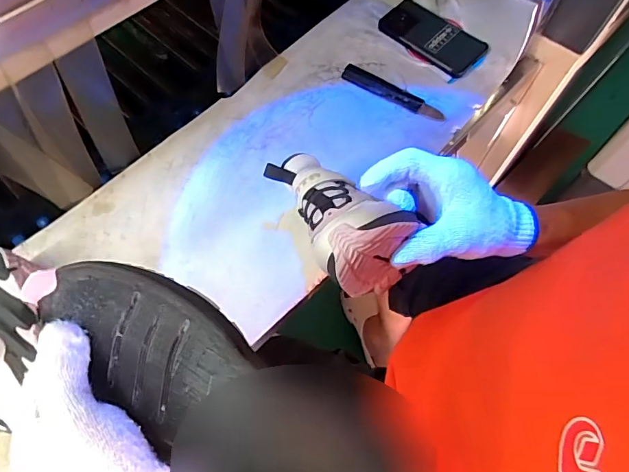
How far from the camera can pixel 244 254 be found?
1.823 feet

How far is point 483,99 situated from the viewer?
0.668 metres

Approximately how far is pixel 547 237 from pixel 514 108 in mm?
452

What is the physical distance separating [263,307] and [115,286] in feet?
0.857

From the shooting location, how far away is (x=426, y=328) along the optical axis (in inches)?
21.71

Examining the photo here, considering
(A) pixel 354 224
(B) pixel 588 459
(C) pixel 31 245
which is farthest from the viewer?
(C) pixel 31 245

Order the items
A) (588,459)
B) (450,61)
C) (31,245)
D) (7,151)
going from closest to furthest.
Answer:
1. (588,459)
2. (7,151)
3. (31,245)
4. (450,61)

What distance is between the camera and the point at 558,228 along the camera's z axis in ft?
1.411

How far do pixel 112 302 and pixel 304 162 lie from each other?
259mm

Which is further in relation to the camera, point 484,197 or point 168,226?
point 168,226

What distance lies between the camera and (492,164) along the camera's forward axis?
89.8cm

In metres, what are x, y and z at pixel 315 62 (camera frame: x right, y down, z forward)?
(0.001, -0.275, 0.684)

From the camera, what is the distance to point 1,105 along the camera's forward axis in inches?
16.45

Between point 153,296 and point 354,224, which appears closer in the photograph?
point 153,296

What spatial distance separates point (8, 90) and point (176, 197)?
22.1cm

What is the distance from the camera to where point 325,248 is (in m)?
0.356

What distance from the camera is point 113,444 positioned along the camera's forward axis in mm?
246

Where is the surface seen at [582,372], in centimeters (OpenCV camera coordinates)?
(15.7, 8.0, 27.0)

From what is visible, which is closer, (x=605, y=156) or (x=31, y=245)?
(x=31, y=245)

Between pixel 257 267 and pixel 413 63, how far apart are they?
40.7cm

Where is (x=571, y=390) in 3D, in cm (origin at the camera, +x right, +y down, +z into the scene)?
(15.1, 9.1, 27.2)

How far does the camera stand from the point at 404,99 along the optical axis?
64.8cm

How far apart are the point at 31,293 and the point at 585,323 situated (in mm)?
351
